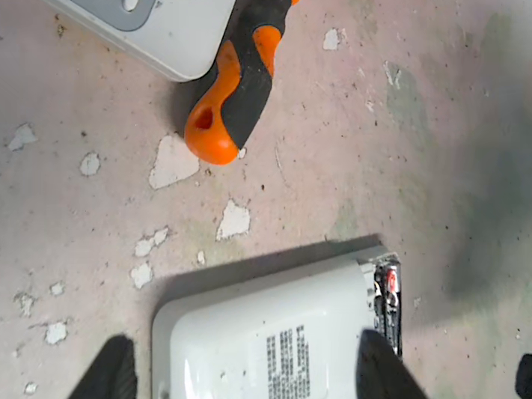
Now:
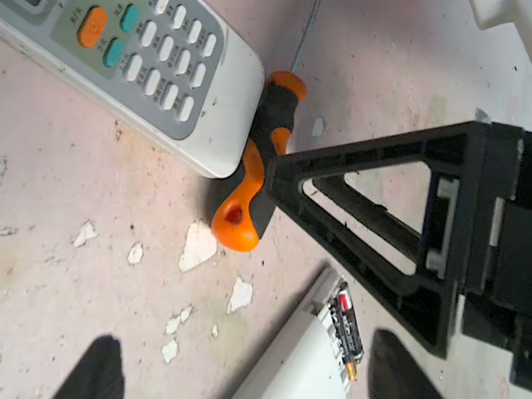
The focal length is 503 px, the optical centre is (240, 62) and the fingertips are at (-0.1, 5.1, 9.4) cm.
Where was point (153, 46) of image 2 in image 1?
out of view
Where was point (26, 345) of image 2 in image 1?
out of view
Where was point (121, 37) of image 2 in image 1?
out of view
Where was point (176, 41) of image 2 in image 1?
out of view
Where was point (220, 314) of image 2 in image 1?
[207, 240]
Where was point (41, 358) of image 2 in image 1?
out of view
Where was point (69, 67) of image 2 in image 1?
out of view
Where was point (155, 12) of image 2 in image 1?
out of view
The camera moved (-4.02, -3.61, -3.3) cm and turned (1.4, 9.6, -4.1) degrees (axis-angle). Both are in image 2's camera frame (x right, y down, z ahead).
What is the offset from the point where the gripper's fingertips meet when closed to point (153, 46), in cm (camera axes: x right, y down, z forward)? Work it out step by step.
Same point in image 1: out of view, so can't triangulate
Estimated depth: about 18.2 cm
Right of the camera = (x - centre x) * depth / focal length = (153 - 240) * 18.2 / 503 = -3.1 cm
Down from the camera = (y - centre y) * depth / focal length = (46 - 62) * 18.2 / 503 = -0.6 cm
From the fingertips = (right, down, depth) - fingertips = (-3.1, -0.6, 18.2) - (-0.1, 5.1, 9.4) = (-3.0, -5.7, 8.8) cm
Between the fingers? no
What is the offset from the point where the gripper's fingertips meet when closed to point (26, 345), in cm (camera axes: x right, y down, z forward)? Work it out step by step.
Same point in image 1: out of view, so can't triangulate
Estimated depth: about 15.7 cm
Right of the camera: about -6.6 cm
Down from the camera: about 8.2 cm
From the fingertips = (right, down, depth) - fingertips = (-6.6, 8.2, 15.7) - (-0.1, 5.1, 9.4) = (-6.5, 3.1, 6.3) cm
Between the fingers? no
